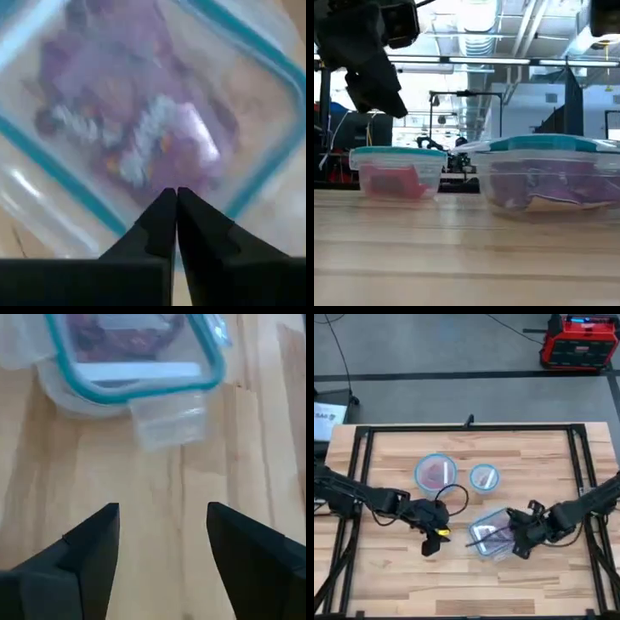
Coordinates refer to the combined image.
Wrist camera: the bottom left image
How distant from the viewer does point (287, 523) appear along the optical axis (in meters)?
0.261

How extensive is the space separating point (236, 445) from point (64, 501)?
169 mm

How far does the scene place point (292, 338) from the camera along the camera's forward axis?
0.360 m

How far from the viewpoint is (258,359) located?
1.058ft

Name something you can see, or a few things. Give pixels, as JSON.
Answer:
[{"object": "rectangular container", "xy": [123, 356]}]

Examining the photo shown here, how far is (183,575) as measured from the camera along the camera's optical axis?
0.208 metres

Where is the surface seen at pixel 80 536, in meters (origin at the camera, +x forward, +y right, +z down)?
(0.074, -0.020, 0.019)

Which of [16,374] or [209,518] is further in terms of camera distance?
[16,374]

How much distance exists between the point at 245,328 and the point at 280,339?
0.051 metres

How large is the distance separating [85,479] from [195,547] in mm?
101

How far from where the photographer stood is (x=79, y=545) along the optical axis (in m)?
0.068

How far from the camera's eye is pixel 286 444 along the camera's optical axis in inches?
11.59

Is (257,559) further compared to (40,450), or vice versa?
(40,450)

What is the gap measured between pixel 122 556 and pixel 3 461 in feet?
0.352

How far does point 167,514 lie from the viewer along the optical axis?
8.63 inches

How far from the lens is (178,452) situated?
242 mm

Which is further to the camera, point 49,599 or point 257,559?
point 257,559

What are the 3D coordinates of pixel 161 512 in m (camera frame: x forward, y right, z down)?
(0.218, 0.006, 0.036)
